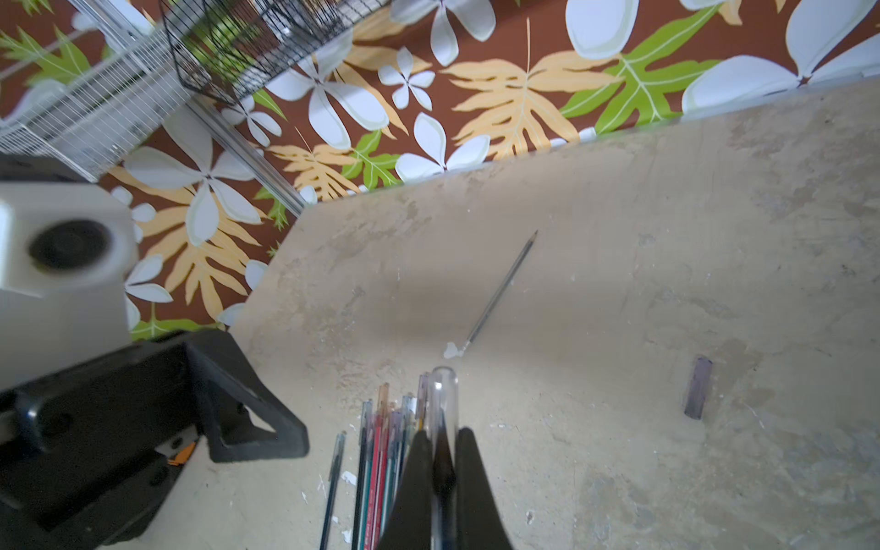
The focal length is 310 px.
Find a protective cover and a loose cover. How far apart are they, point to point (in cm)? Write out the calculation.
Protective cover: pixel (443, 395), depth ~ 9.0 cm
Loose cover: pixel (698, 387), depth ~ 25.3 cm
Offset across the image ~ 21.8 cm
Depth offset = 25.3 - 9.0 = 16.3 cm
Distance = sqrt(offset across the image**2 + depth offset**2) = sqrt(21.8**2 + 16.3**2) = 27.2 cm
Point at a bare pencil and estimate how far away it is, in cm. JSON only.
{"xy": [500, 290], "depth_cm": 39.3}
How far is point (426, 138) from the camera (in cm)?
59.4
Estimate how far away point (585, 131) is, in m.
0.495
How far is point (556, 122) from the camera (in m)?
0.498
